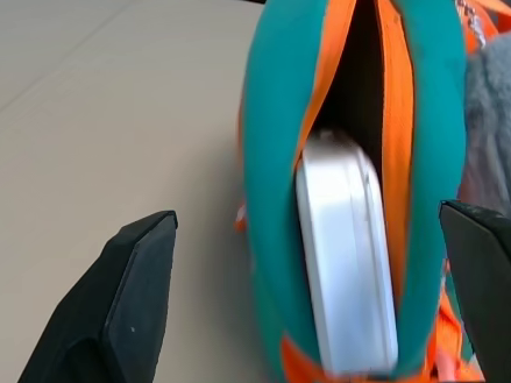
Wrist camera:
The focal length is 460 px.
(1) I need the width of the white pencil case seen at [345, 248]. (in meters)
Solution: About 0.029 m
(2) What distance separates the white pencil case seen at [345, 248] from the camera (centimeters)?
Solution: About 16.3 cm
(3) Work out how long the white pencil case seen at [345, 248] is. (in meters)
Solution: About 0.096 m
